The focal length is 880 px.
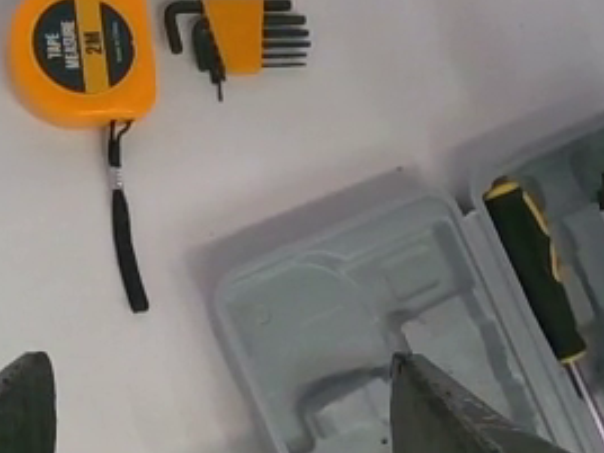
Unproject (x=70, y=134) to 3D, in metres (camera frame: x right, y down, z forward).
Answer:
(-0.096, -0.038, 0.359)

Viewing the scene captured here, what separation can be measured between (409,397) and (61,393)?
0.234m

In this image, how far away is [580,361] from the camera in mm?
407

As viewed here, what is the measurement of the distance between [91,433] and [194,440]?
4.2 cm

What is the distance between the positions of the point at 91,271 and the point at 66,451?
0.237 feet

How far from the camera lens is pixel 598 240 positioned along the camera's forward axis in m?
0.422

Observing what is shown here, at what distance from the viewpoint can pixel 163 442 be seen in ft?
1.140

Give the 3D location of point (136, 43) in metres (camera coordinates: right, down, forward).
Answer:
(-0.068, -0.074, 0.356)

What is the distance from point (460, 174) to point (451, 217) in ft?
0.120

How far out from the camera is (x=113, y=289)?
1.157 feet

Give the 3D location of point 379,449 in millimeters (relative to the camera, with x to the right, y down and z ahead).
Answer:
(32, 94, 368)

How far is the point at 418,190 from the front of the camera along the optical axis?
0.394m

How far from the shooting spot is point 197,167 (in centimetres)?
37.6

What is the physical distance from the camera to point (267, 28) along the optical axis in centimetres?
39.6

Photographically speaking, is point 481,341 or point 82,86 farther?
point 481,341

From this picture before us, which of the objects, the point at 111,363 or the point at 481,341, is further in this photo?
the point at 481,341

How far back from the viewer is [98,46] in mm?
350

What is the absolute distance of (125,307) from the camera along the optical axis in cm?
35.3

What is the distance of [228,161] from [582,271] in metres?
0.172

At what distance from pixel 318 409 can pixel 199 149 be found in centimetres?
12.1
